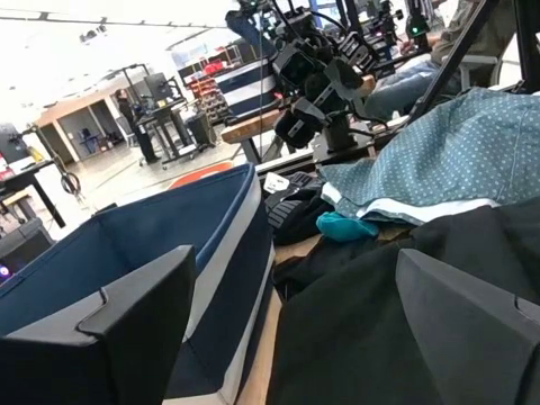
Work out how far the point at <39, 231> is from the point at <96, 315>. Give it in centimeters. Roughly 383 cm.
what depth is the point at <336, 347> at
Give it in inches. 10 in, roughly.
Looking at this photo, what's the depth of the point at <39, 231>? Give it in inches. About 129 in from the camera.
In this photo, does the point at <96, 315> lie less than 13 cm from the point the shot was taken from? Yes
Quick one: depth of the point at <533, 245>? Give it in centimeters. 23 cm or so.
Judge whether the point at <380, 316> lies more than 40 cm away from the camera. No
